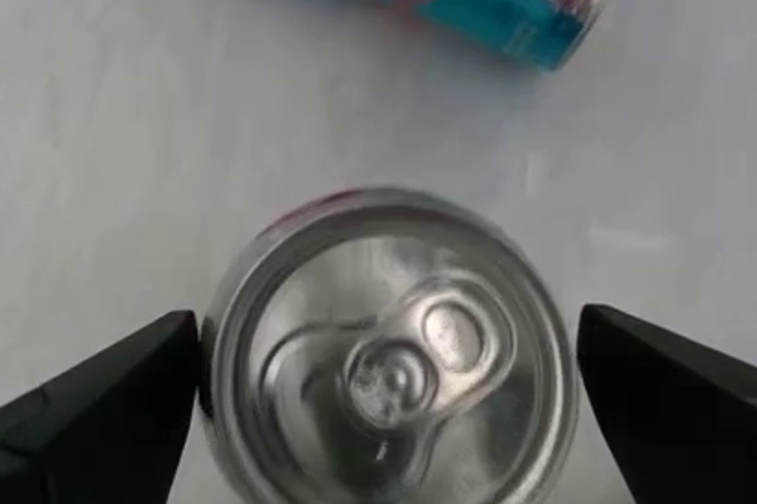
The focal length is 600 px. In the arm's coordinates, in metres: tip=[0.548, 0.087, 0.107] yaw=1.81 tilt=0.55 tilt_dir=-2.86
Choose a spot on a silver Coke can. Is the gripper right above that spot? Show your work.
Silver Coke can: at (388, 392)
Spot straight below the gripper: (386, 346)
Error right in the picture ≈ -0.001 m
Error up in the picture ≈ -0.007 m
Picture right, in the arm's axes = (cos(yaw), sin(yaw)) = (cos(1.81), sin(1.81)) = (-0.237, 0.972)
Picture up, in the arm's axes = (-sin(yaw), cos(yaw)) = (-0.972, -0.237)
Move = error right · picture right + error up · picture up = -0.001 · (-0.237, 0.972) + (-0.007) · (-0.972, -0.237) = (0.007, 0.001) m
Target = tip + move = (0.548, 0.087) + (0.007, 0.001) = (0.555, 0.088) m
Distance to move = √(0.007² + 0.001²) = 0.007 m
Lined up (within 0.02 m)? 0.007 < 0.02, so yes
